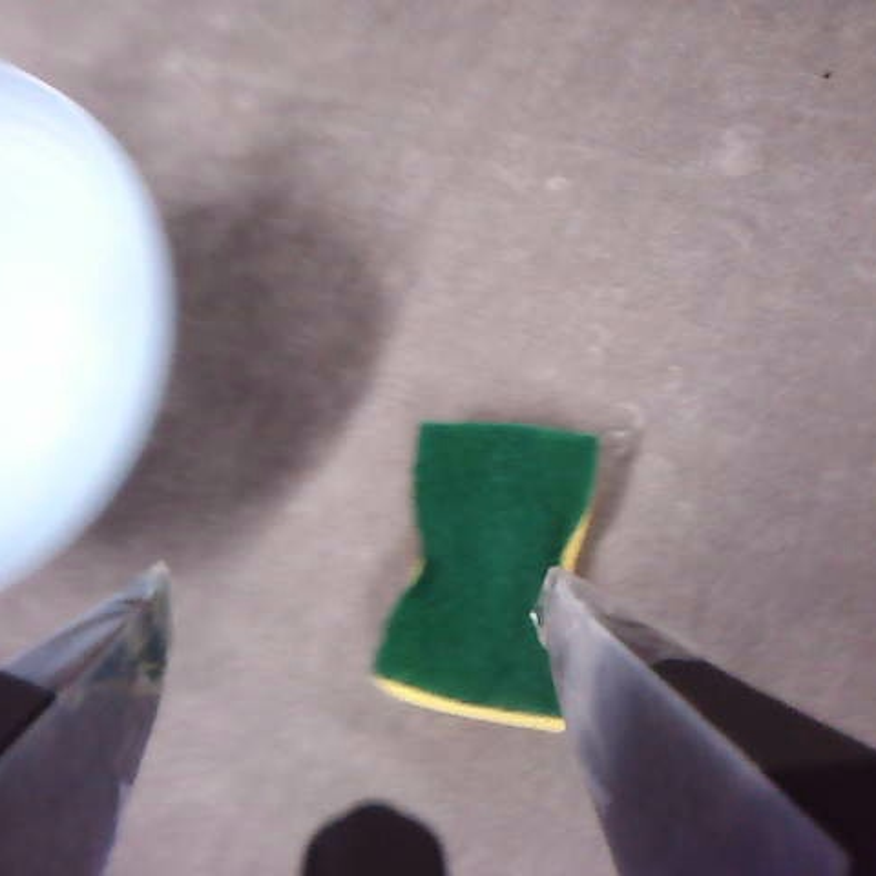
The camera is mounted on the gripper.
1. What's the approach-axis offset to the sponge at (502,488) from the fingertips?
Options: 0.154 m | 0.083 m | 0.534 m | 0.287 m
0.154 m
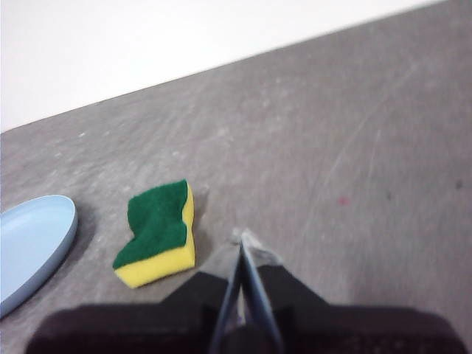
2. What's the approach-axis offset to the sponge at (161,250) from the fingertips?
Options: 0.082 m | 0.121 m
0.121 m
